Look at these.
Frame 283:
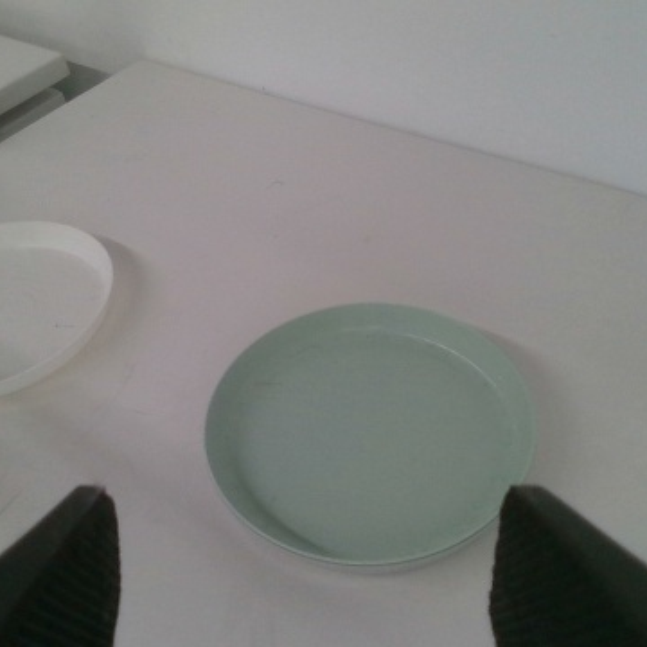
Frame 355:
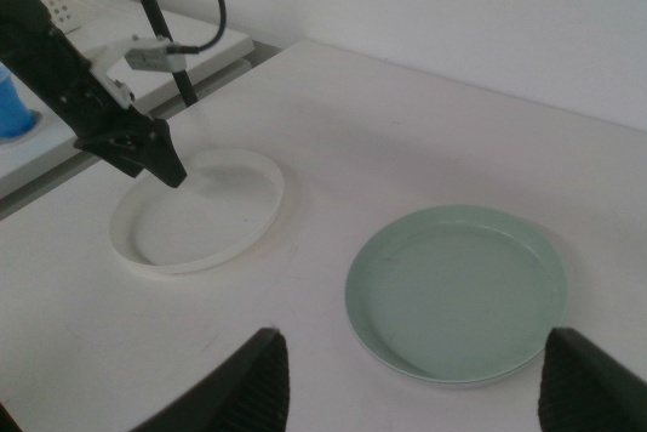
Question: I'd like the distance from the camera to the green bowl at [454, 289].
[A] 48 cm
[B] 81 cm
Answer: A

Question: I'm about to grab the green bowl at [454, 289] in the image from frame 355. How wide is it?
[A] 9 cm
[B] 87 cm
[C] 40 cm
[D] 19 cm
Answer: D

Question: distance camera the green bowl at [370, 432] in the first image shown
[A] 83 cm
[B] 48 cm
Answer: B

